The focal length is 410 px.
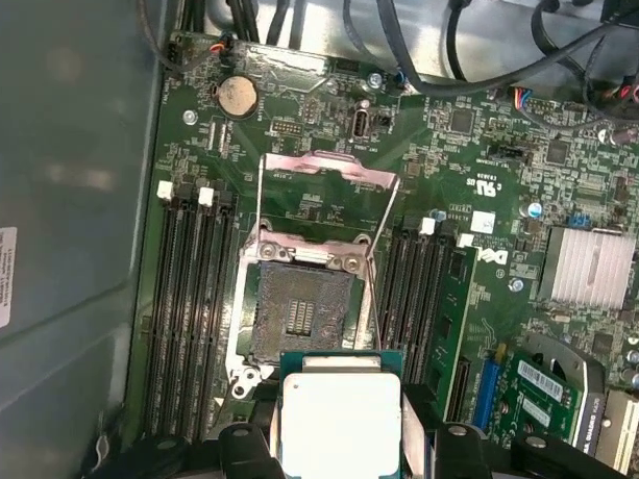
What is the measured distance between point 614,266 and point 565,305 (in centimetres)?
3.4

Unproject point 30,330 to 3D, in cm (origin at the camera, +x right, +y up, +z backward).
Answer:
(-9.7, -3.1, -13.7)

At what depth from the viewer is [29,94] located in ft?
0.378

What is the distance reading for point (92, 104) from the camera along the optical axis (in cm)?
15.3

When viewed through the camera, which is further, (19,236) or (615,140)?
(615,140)

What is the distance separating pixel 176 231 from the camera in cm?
22.4

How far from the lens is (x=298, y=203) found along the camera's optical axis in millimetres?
228

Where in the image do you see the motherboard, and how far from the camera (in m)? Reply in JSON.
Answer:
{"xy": [485, 143], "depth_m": 0.232}

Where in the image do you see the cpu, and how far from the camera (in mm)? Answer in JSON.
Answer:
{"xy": [340, 422], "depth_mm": 140}

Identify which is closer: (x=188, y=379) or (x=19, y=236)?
(x=19, y=236)

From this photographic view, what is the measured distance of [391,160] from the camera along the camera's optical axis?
0.229 metres

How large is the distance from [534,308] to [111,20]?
10.09 inches

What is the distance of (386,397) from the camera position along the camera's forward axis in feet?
0.465

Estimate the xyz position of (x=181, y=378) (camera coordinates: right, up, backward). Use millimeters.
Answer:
(-78, -79, -231)

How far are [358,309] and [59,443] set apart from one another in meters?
0.153

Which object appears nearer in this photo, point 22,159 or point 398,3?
point 22,159

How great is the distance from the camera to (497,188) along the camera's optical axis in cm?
23.4

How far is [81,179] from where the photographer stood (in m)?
0.154

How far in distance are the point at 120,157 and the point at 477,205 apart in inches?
7.40
